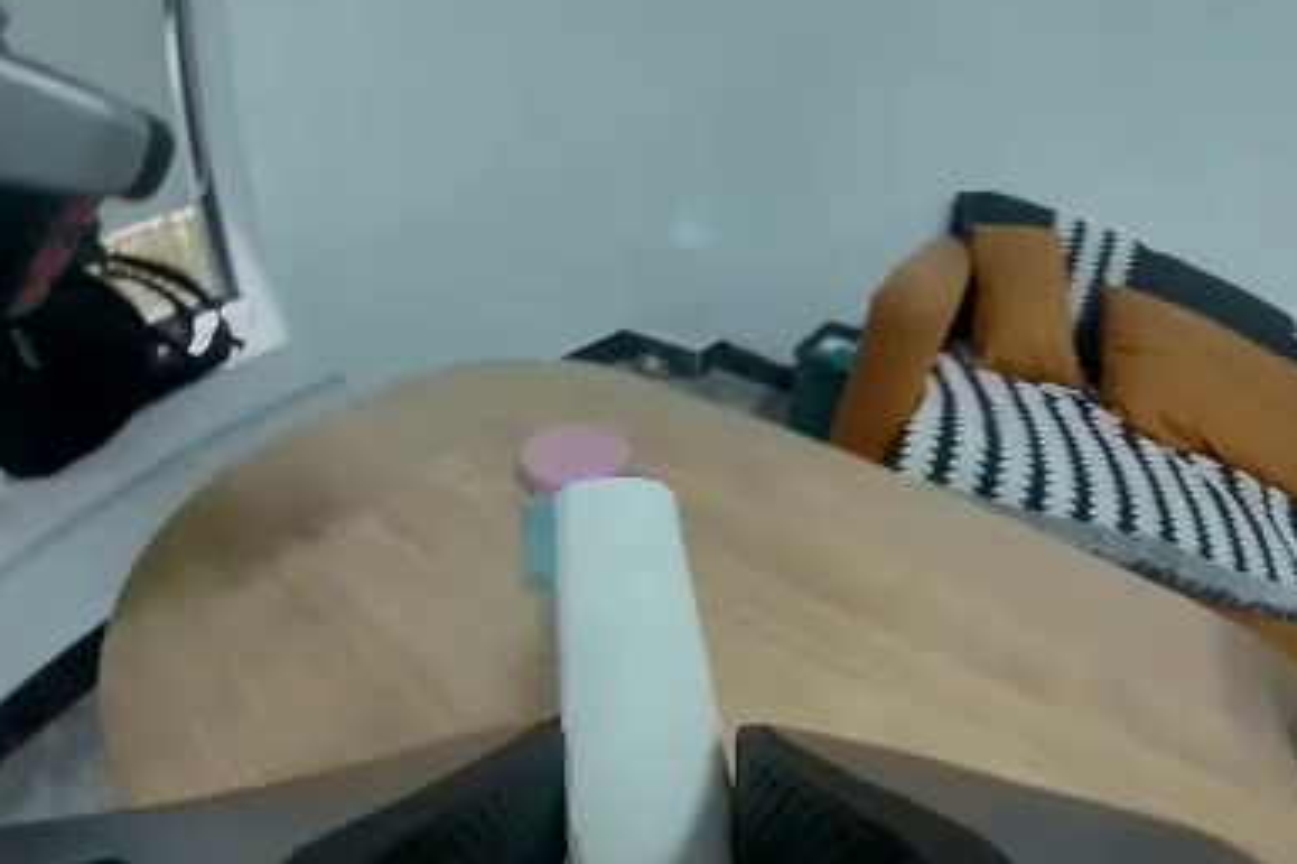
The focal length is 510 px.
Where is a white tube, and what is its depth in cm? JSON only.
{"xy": [626, 647], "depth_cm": 11.1}
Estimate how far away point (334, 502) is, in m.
0.338
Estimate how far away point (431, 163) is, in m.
0.797
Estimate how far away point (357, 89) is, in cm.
62.3
